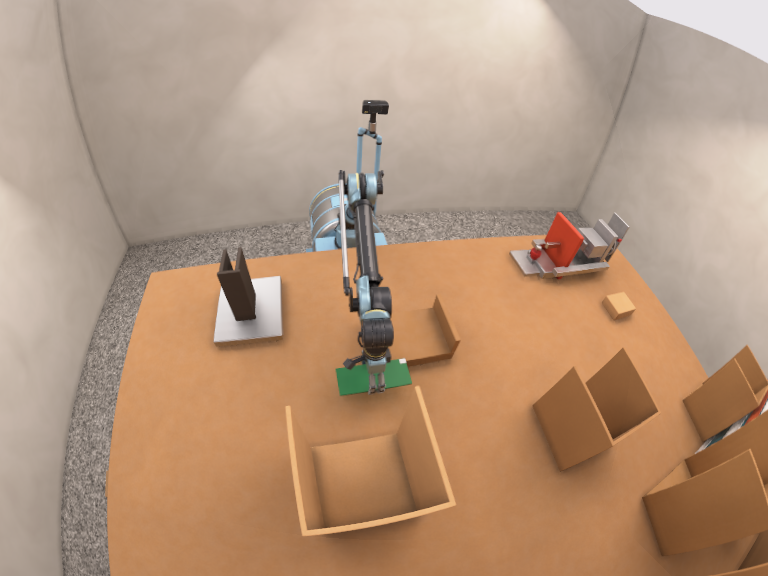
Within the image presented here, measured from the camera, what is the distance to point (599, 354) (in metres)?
1.228

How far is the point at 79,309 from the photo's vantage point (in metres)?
1.659

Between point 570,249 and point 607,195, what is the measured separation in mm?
2463

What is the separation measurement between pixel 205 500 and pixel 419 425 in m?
0.728

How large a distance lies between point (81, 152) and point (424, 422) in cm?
305.2

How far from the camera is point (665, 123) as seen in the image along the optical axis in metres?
1.976

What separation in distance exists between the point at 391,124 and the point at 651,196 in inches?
106.76

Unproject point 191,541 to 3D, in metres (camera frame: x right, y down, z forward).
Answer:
(-0.586, 0.771, 0.632)

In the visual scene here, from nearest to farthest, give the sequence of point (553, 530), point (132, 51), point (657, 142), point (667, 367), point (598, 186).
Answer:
point (553, 530) < point (667, 367) < point (132, 51) < point (657, 142) < point (598, 186)

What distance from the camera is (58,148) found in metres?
1.307

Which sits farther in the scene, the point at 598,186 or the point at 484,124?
the point at 598,186

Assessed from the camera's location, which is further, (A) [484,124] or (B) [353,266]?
(A) [484,124]

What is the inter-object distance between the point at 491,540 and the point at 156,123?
10.199ft

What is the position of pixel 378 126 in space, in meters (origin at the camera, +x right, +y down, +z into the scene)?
(-0.044, -1.298, 2.357)

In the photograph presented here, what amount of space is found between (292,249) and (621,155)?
3583 millimetres

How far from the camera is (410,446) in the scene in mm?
789

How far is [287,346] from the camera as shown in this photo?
116.2 centimetres

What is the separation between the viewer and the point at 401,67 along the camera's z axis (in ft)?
6.609

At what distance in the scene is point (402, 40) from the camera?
1850 millimetres

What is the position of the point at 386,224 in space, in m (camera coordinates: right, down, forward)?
(0.023, -0.588, 2.930)

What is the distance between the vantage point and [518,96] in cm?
232.6

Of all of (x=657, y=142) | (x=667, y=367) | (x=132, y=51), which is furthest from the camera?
(x=657, y=142)

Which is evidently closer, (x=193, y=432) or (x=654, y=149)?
(x=193, y=432)
